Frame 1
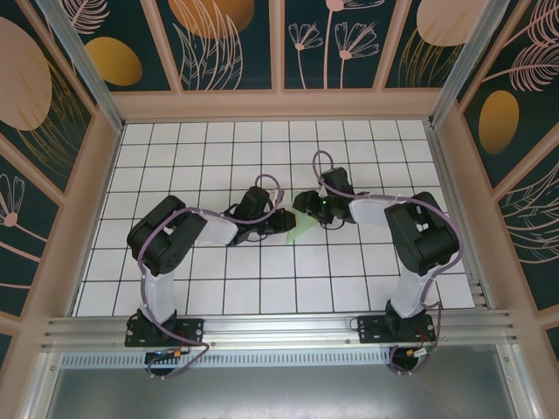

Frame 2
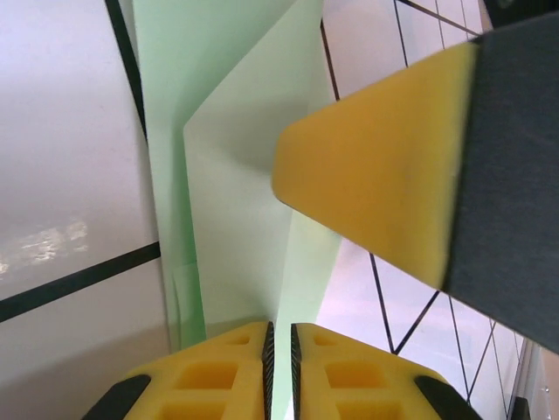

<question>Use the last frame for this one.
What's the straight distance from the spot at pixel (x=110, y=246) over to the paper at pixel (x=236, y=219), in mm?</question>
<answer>39</answer>
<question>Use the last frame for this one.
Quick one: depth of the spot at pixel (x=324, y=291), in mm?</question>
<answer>143</answer>
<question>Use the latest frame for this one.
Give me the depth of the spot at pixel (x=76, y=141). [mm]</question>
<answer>78</answer>
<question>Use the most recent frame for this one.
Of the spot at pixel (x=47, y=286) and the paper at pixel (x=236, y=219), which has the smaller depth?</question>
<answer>spot at pixel (x=47, y=286)</answer>
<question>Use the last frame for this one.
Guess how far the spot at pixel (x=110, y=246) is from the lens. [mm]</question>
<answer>82</answer>
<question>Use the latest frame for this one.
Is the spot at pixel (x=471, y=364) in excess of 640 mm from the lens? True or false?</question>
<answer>false</answer>
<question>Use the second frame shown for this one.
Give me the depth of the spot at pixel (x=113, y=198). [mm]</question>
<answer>84</answer>
